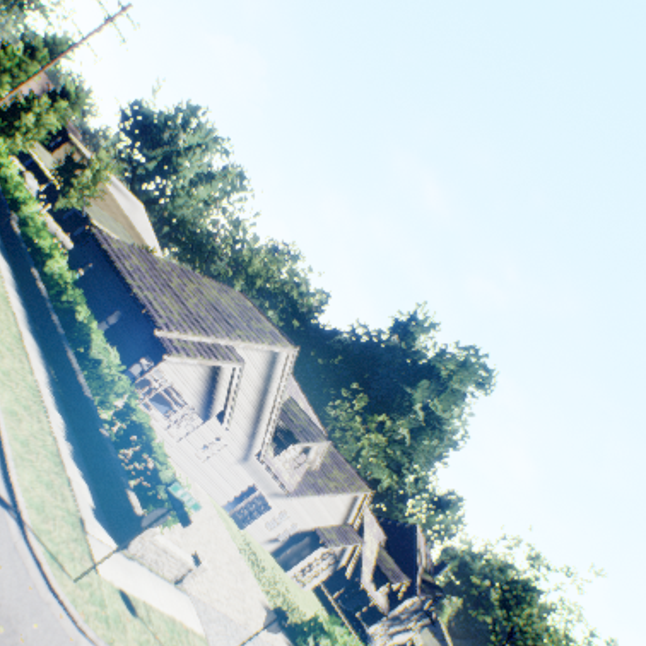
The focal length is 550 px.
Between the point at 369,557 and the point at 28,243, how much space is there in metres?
36.9

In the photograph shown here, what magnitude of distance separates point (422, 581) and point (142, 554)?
4760 cm

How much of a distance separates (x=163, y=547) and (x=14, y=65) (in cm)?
6747

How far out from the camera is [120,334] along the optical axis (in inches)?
845

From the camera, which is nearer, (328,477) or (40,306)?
(40,306)

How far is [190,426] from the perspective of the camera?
79.8 feet

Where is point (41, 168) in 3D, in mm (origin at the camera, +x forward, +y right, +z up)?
(57427, -30265, 16351)

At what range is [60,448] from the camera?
12034 mm

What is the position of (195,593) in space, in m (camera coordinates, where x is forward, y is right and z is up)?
(14.09, -3.57, -7.61)

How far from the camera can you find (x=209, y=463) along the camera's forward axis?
26.3 meters

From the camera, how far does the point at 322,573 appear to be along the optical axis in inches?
1428

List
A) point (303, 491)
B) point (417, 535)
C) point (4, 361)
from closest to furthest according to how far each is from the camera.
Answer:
point (4, 361) < point (303, 491) < point (417, 535)

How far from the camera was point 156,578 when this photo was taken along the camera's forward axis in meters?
11.9

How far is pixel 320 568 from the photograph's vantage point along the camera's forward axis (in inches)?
1412

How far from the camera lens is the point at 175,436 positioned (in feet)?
75.4

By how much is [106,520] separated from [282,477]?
19.3 metres

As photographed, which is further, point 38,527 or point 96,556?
point 96,556

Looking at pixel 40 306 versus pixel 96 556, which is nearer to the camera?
pixel 96 556

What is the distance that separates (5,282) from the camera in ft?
60.5

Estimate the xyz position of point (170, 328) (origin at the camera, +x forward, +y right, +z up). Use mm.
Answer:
(20855, -6045, -288)

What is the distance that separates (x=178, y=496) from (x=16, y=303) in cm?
1276

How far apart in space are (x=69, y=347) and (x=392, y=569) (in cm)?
3985

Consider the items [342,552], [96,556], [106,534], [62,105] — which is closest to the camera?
[96,556]
